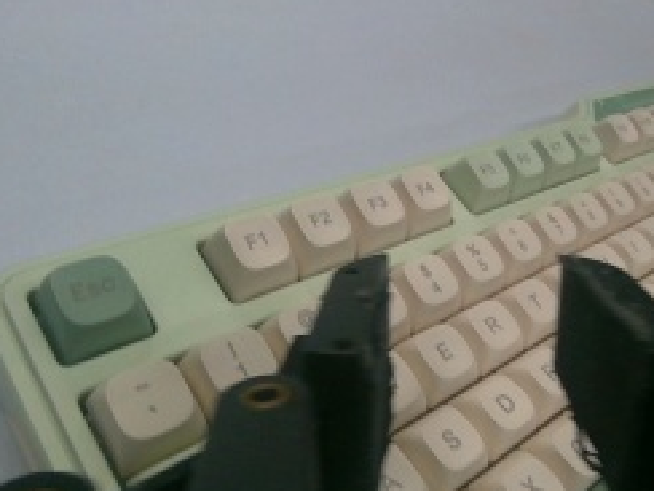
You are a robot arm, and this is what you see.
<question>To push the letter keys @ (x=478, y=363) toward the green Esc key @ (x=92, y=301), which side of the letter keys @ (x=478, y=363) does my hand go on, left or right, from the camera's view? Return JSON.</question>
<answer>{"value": "right"}</answer>
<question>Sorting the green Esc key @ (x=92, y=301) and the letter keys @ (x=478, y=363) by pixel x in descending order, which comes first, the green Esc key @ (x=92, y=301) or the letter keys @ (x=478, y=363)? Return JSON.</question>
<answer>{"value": "the letter keys"}</answer>
